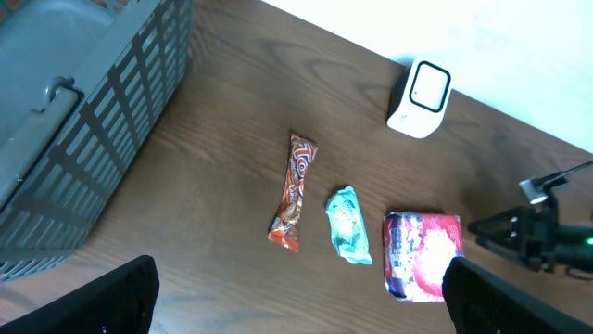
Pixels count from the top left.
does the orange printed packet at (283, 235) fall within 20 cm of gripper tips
no
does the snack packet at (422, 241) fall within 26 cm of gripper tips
no
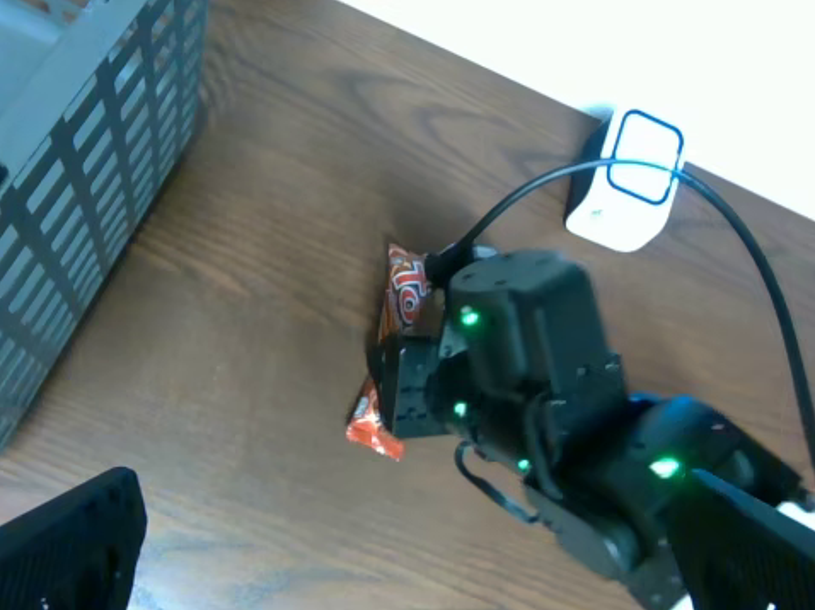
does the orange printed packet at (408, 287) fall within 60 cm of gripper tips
yes
